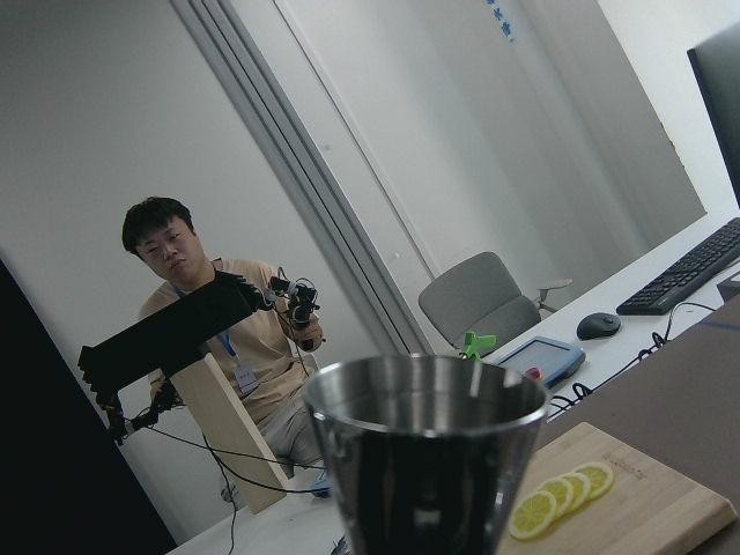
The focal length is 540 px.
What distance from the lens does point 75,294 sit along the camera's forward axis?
242.8 cm

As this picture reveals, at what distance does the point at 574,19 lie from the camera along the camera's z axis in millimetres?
2286

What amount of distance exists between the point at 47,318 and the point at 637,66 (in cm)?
274.3

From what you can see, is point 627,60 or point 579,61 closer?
point 627,60

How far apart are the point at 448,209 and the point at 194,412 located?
1815 millimetres

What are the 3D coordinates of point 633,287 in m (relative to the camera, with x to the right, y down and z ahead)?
(0.665, 0.017, 1.363)

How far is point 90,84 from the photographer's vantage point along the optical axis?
246.0cm

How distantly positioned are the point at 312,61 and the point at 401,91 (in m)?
0.465

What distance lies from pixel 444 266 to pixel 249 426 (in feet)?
5.316

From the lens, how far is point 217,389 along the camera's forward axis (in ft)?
4.235

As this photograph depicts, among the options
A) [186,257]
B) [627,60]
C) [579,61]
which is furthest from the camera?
[579,61]

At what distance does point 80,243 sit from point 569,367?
2.211 meters

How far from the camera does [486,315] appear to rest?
2.299 m

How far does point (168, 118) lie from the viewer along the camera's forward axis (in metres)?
2.520

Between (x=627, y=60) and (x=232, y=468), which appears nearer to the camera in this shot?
(x=232, y=468)

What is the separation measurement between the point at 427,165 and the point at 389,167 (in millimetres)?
200

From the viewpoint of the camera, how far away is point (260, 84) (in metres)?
0.662

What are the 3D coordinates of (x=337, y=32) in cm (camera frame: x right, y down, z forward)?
(-16.7, -123.0, 266.9)

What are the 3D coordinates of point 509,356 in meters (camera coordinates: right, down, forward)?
(0.330, 0.181, 1.280)

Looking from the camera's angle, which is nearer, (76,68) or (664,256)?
(664,256)

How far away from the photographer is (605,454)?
23.51 inches

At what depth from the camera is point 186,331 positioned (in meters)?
1.266

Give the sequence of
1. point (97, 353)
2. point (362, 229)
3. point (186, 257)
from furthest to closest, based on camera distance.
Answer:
1. point (186, 257)
2. point (97, 353)
3. point (362, 229)
